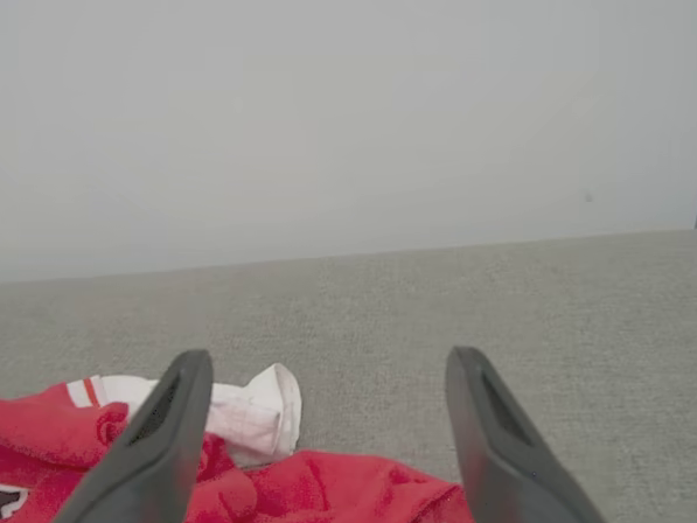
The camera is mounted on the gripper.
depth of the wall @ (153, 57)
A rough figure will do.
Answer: That's 0.50 meters.
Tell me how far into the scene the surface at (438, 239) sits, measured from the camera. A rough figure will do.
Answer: It's roughly 0.58 meters from the lens.
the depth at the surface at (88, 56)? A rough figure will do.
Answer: Depth: 0.50 meters.
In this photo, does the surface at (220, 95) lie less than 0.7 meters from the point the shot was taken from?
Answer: yes
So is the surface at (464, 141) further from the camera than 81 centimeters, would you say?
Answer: no
